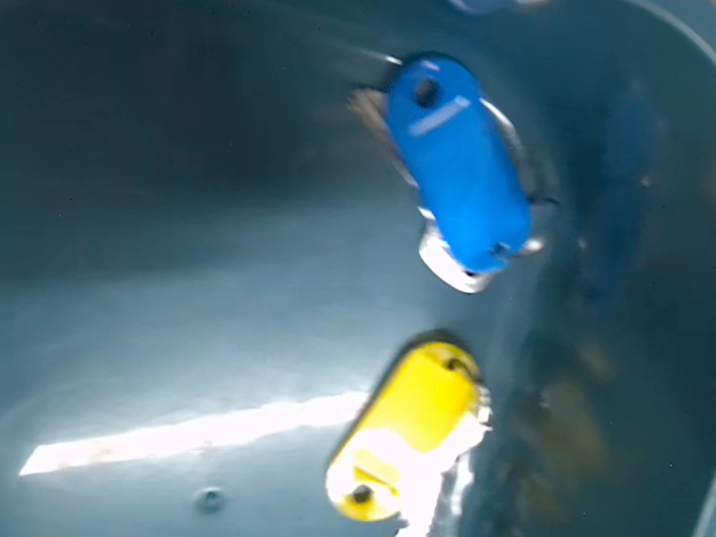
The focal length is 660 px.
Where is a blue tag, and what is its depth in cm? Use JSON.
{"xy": [442, 129], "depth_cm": 14.0}
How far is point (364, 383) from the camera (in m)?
0.160
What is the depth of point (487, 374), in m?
0.168
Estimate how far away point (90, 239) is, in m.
0.134
